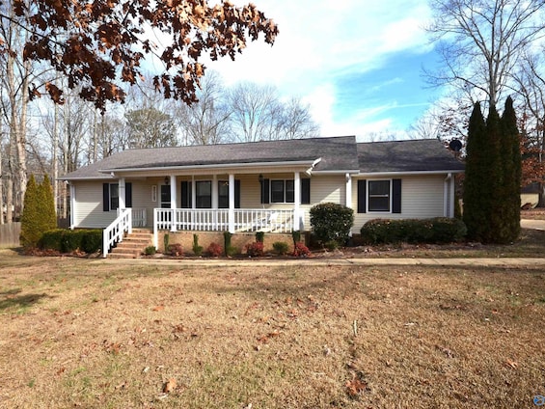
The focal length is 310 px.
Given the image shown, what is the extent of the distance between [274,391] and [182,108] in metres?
35.1

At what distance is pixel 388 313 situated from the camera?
181 inches

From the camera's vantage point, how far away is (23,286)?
682cm

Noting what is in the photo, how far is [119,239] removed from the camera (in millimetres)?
12741

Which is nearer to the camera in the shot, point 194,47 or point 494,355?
point 494,355

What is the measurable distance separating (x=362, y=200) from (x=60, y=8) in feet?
39.2

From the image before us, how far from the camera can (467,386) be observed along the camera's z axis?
2.87 meters

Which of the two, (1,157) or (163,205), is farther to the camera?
(1,157)

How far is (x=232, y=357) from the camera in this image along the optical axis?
11.5 ft

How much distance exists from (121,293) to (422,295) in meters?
5.62

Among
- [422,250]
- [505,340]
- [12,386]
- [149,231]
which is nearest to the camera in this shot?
[12,386]

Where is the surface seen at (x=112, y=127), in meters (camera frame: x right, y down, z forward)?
(-17.55, -8.39, 33.31)

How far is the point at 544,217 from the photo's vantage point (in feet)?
60.6

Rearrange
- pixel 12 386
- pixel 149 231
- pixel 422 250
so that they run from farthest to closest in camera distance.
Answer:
pixel 149 231, pixel 422 250, pixel 12 386

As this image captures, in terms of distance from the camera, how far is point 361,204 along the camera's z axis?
1349 cm

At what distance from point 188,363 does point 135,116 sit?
1314 inches

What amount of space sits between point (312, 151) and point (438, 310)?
427 inches

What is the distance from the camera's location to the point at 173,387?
2.97 metres

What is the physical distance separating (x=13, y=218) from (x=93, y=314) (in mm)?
35746

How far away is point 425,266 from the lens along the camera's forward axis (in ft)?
24.9

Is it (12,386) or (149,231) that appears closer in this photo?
(12,386)

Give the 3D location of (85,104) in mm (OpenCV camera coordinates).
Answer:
(-17979, -9577, 29138)

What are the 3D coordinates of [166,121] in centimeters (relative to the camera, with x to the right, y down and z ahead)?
(-1152, -903, 3313)
